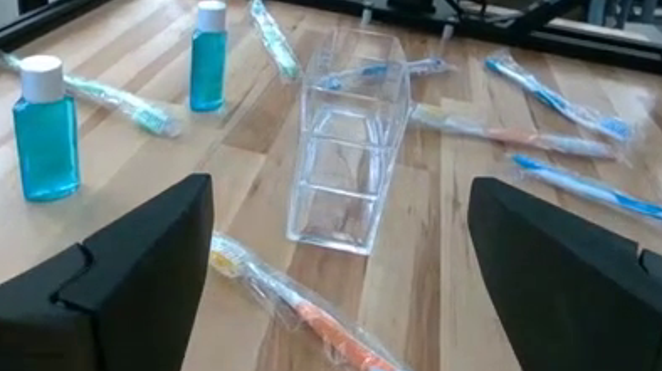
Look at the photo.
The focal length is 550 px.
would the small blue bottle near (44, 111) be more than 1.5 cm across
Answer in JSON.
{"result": true}
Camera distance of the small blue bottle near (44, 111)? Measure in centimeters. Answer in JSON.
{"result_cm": 31.5}
